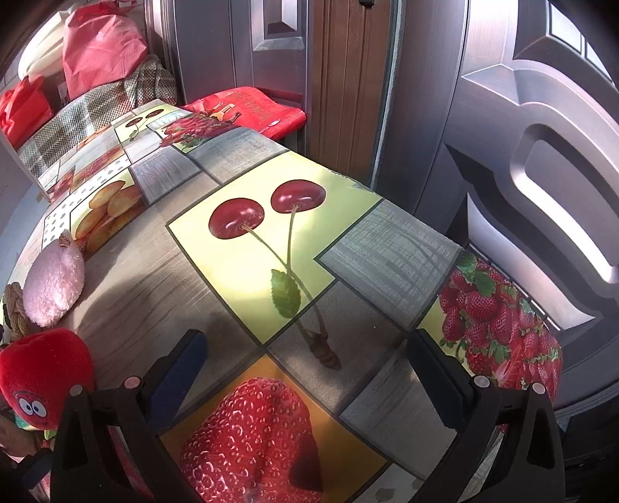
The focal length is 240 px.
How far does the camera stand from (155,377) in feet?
0.214

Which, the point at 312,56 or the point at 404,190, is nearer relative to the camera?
the point at 312,56

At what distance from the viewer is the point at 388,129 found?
0.264 m

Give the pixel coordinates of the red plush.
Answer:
(42, 379)

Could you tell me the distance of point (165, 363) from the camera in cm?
7.4

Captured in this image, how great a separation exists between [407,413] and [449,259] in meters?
0.096

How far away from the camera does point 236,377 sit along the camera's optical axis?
102 millimetres

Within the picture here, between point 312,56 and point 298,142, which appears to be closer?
point 312,56

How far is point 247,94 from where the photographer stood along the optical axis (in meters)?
0.528

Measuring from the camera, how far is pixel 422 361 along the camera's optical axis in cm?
9.0

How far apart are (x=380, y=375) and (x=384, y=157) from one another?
0.956 feet

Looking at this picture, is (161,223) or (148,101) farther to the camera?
(148,101)

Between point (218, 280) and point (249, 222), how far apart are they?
4.7 centimetres

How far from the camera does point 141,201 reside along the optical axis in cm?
17.6

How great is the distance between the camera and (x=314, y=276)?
0.436ft

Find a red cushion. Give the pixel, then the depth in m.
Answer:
[251,108], 0.512 m

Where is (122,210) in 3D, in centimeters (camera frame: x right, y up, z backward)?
(-17.5, 5.0, -17.2)

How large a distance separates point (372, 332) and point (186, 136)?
11.73 inches

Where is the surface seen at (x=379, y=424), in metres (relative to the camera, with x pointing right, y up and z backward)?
(0.033, -0.074, -0.088)
